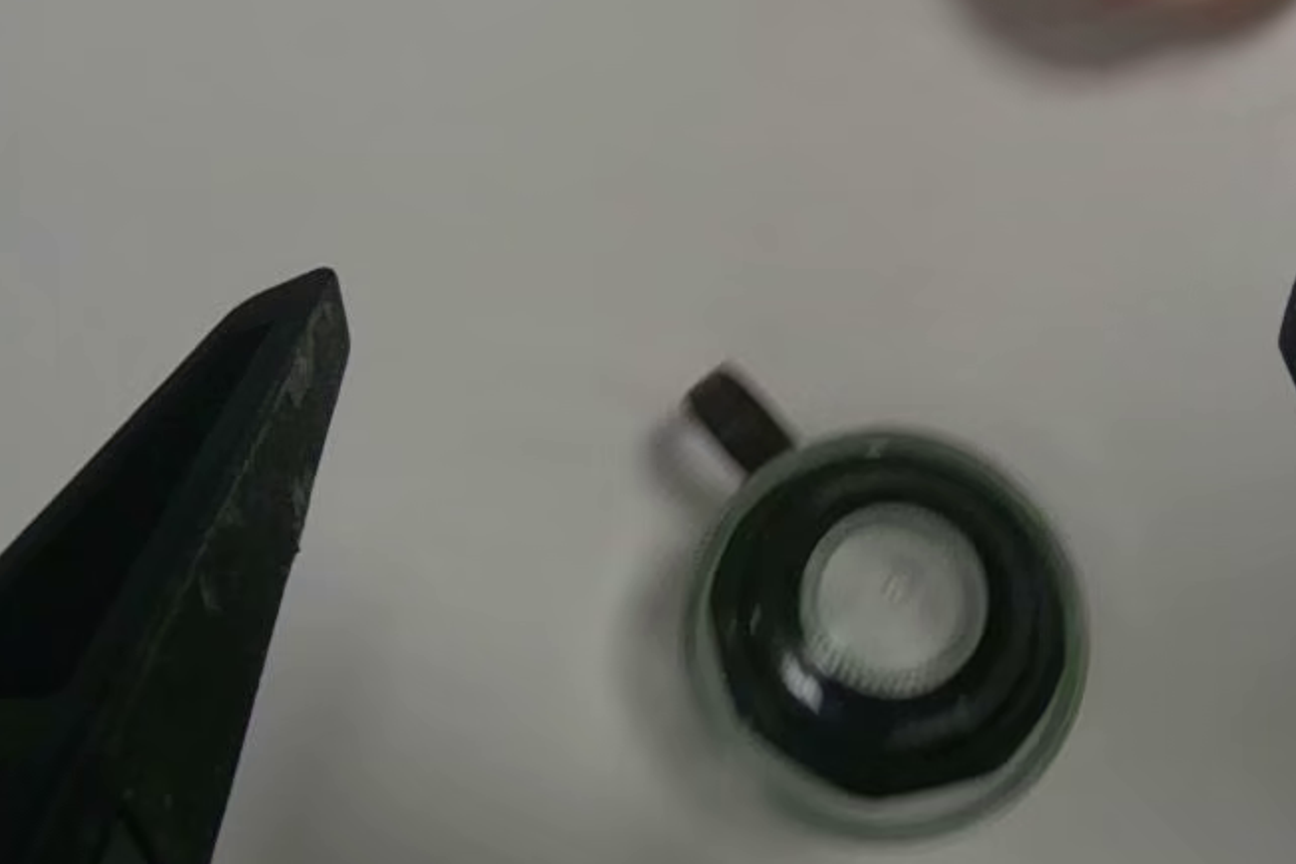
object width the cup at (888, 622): 7.3 cm
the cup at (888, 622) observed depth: 24.2 cm
